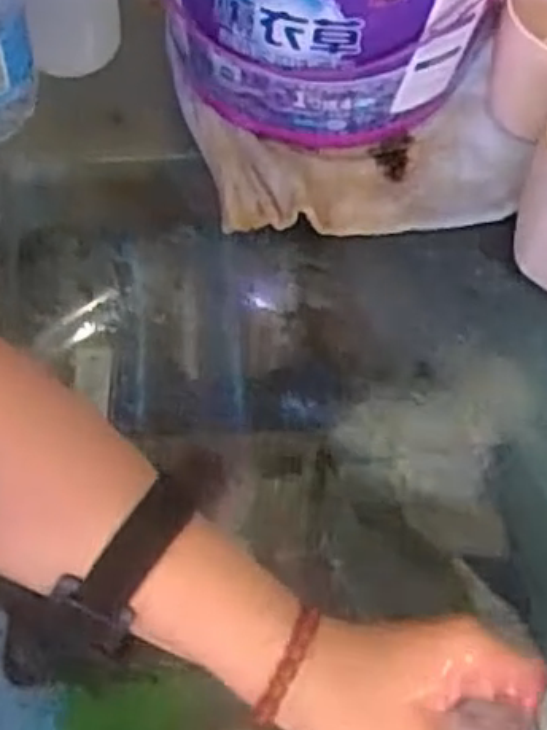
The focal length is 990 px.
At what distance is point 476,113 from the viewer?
1.976ft

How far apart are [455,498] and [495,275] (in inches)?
12.28

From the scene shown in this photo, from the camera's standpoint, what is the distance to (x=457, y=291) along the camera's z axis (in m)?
0.562

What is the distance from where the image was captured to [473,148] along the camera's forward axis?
59.5cm

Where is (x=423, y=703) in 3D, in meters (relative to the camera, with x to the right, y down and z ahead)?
(0.058, 0.130, 0.416)

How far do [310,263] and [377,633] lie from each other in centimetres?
21.9

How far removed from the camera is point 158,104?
24.47 inches

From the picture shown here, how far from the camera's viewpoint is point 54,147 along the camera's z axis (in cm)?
62.9

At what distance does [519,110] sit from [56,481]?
1.150ft

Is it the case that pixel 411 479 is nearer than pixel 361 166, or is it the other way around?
pixel 361 166

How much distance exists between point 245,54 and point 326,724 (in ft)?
1.083

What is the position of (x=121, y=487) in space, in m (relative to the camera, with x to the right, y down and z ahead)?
(-0.063, 0.050, 0.423)

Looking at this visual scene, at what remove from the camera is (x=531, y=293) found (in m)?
0.564

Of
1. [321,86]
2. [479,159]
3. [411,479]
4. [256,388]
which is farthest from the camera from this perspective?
[411,479]

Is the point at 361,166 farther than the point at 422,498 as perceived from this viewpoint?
No

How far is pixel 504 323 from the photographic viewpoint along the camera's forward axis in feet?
1.820

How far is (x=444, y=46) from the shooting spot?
0.531 meters

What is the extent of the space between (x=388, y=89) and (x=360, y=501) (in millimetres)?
421

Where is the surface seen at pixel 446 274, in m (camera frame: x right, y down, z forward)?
(0.098, -0.052, 0.565)

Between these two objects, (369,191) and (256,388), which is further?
(256,388)

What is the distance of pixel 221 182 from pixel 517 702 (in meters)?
0.307

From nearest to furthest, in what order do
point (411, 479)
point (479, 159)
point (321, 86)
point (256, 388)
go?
1. point (321, 86)
2. point (479, 159)
3. point (256, 388)
4. point (411, 479)

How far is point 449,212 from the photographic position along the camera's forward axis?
1.899 ft
